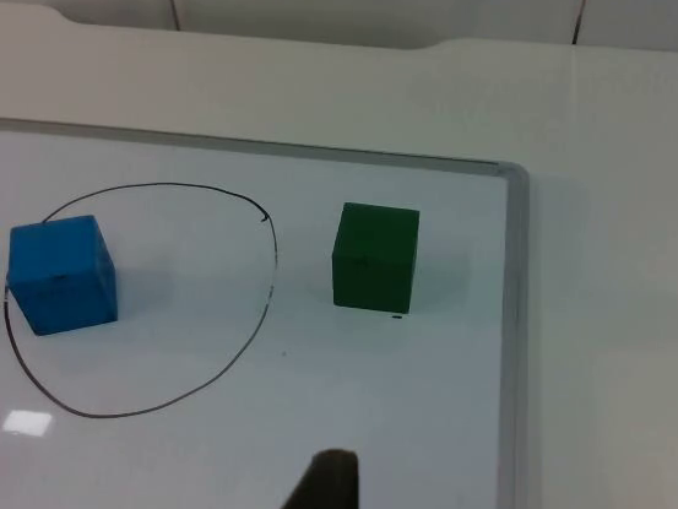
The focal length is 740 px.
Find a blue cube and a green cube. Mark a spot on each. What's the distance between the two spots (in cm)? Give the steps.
Blue cube: at (61, 274), depth ≈ 43.2 cm
Green cube: at (374, 256), depth ≈ 44.6 cm
Gap across the image ≈ 17.9 cm
Depth gap = 44.6 − 43.2 = 1.4 cm
Total distance = √(gap across the image² + depth gap²) = √(17.9² + 1.4²) = 18.0 cm
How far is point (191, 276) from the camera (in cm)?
50.2
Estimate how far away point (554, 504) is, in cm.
39.7
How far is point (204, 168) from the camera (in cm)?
57.6
